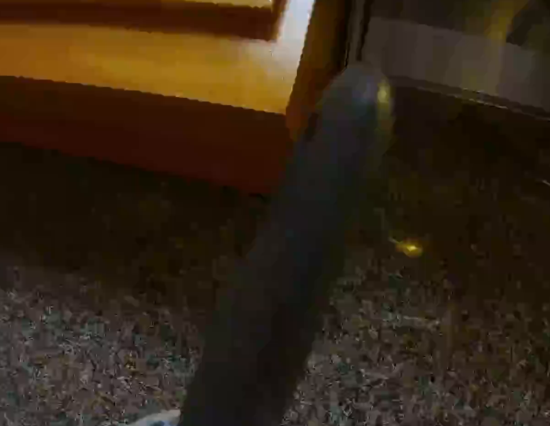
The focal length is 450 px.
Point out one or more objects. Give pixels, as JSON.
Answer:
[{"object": "spoon handle", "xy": [274, 293]}]

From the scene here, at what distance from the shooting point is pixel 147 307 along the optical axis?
1.874 ft

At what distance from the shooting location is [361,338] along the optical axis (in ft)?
1.745

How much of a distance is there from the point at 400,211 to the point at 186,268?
273 millimetres

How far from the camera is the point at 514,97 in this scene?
0.508 meters

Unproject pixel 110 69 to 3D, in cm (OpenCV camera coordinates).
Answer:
(-11.5, -10.6, 31.9)

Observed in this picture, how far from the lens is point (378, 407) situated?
514 millimetres

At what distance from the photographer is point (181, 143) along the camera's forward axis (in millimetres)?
423

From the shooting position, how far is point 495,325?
51.7 cm

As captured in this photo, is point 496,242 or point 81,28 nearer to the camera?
point 81,28

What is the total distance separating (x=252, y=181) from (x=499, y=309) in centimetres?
32.0

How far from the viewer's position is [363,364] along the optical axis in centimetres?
52.6

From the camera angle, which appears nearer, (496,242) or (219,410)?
(219,410)

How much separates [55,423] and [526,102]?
0.719m

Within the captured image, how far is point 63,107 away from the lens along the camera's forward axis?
393 mm

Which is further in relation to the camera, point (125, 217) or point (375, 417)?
point (125, 217)

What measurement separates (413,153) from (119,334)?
17.30 inches

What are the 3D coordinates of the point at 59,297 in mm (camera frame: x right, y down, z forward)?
(-303, 112, 589)
